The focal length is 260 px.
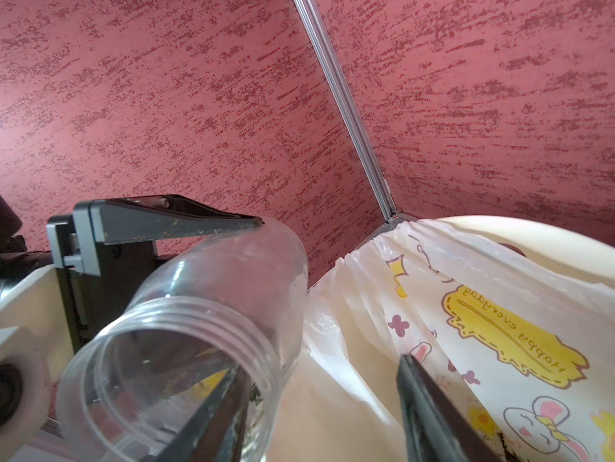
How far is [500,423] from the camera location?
0.25 metres

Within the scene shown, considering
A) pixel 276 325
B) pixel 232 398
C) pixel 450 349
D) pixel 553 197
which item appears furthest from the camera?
pixel 553 197

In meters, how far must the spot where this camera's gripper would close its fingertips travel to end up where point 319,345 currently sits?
0.15

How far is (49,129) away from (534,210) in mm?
885

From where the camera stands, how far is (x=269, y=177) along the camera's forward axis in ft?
2.25

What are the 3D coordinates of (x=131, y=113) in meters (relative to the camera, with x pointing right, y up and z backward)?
(-0.355, 0.221, -0.540)

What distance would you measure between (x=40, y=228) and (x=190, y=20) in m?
0.49

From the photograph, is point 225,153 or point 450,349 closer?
point 450,349

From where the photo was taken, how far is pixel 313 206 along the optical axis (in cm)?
75.7

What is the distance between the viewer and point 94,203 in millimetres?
135

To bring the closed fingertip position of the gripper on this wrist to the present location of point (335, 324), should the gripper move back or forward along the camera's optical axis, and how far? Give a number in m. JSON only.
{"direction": "forward", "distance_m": 0.143}

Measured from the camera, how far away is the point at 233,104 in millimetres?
605

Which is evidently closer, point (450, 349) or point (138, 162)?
point (450, 349)

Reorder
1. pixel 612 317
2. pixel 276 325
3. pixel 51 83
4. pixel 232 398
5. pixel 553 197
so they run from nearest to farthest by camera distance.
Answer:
pixel 232 398 < pixel 276 325 < pixel 612 317 < pixel 553 197 < pixel 51 83

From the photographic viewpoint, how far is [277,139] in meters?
0.67

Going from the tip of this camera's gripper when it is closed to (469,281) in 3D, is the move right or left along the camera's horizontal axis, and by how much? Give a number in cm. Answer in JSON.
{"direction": "right", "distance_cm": 12.7}

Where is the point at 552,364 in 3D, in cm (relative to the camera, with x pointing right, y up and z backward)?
(19.6, -9.9, -19.7)

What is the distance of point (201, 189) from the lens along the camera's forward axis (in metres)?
0.63

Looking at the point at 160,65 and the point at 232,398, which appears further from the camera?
the point at 160,65

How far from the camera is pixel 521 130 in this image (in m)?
0.37

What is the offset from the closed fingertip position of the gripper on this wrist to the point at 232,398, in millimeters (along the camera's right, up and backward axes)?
(-27, 5, 21)

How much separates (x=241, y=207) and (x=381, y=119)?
1.344ft

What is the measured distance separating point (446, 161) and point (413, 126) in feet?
0.33

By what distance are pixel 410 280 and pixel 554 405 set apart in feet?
0.50

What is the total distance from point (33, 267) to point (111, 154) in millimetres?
484

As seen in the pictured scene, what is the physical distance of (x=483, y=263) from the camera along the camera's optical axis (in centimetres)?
19.7

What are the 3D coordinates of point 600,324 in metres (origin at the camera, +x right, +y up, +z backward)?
(0.172, -0.051, -0.143)
